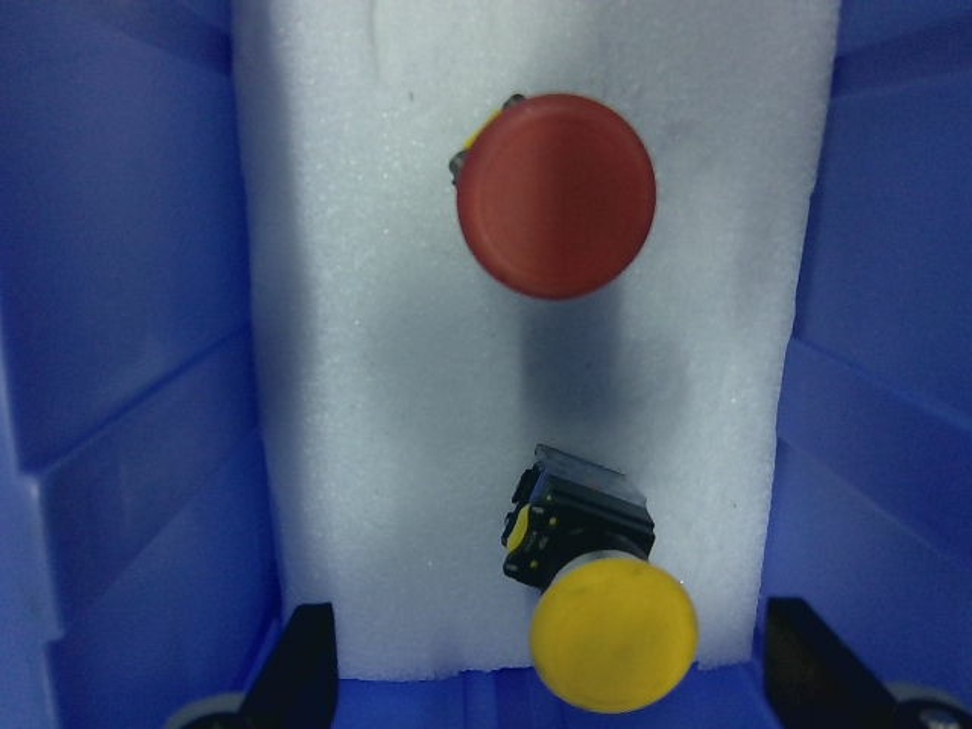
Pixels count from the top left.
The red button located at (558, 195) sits 9 centimetres from the gripper's fingertips.
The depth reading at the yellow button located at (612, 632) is 16 centimetres.
